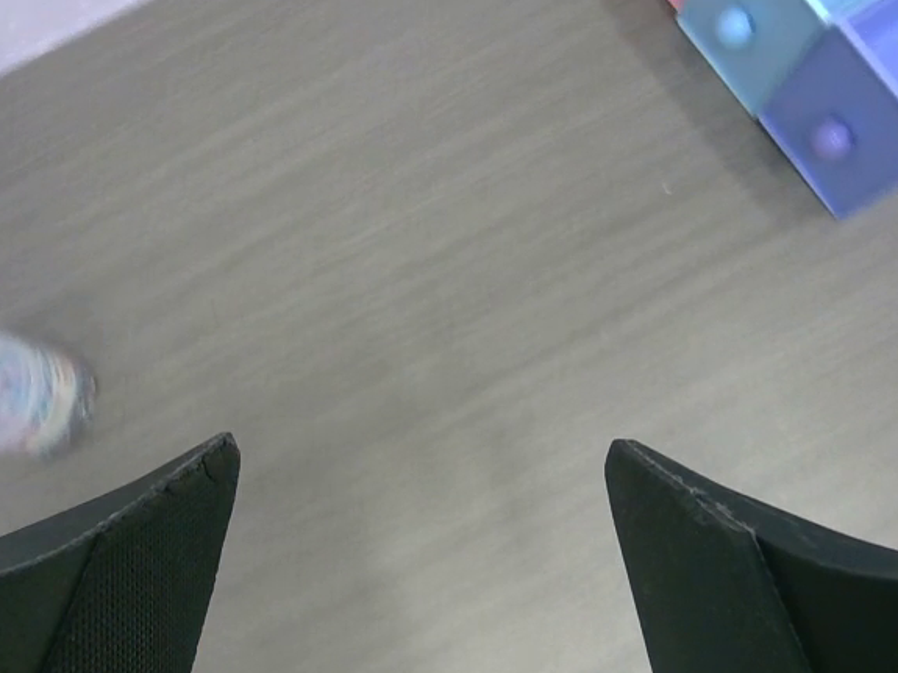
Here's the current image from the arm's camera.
| the small roll approach-axis distance ahead of gripper | 10.2 centimetres. |
| lateral correction for the small roll | 20.6 centimetres to the left. |
